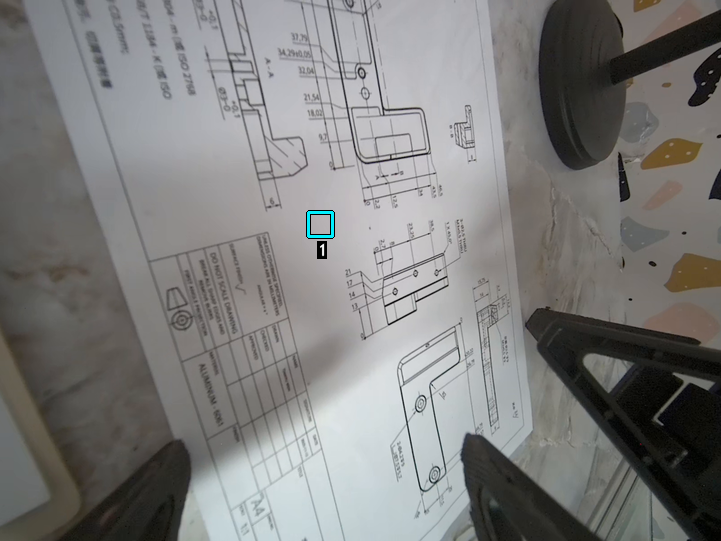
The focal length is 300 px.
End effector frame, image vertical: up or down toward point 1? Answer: up
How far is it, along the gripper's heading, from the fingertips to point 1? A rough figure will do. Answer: 6 centimetres
